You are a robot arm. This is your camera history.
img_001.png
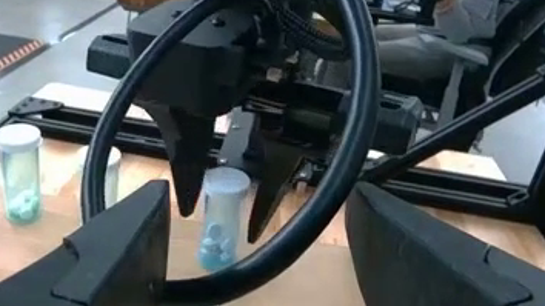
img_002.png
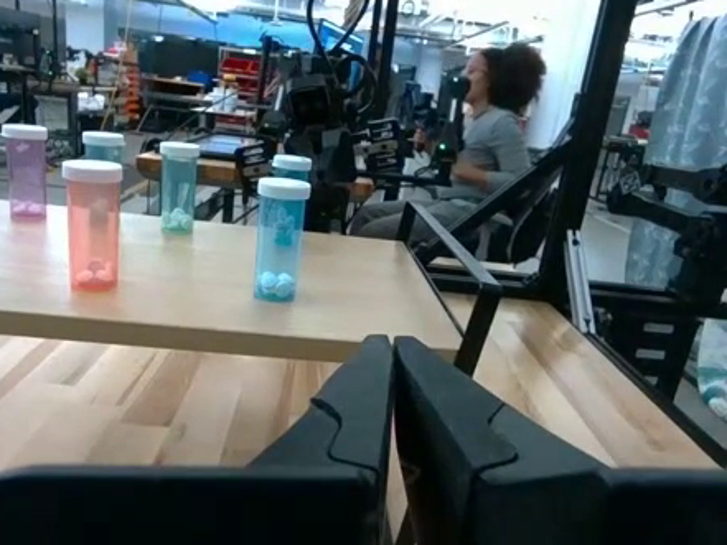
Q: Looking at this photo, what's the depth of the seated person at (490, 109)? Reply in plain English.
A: Its depth is about 1.944 m.
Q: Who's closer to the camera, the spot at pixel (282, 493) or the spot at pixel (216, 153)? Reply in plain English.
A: The spot at pixel (282, 493) is nearer.
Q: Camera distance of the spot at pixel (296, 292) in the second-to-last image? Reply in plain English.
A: Its depth is about 0.301 m.
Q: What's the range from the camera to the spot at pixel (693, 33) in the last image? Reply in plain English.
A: Somewhere near 2.785 m.
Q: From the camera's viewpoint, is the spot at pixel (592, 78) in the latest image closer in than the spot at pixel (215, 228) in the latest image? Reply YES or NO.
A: NO
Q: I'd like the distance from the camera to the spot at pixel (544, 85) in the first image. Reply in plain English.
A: 0.602 m or so.
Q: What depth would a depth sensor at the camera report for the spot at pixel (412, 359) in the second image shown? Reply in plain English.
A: The spot at pixel (412, 359) in the second image shown sits about 0.091 m away.
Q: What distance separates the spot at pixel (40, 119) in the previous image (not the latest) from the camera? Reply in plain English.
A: The spot at pixel (40, 119) in the previous image (not the latest) sits about 0.700 m away.
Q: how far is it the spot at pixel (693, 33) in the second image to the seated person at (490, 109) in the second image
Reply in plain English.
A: It comes to 1.647 m.
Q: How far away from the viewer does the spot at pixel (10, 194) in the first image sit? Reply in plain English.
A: 0.309 m.
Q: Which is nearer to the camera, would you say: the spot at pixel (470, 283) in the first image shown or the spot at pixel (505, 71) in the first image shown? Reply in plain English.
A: The spot at pixel (470, 283) in the first image shown.
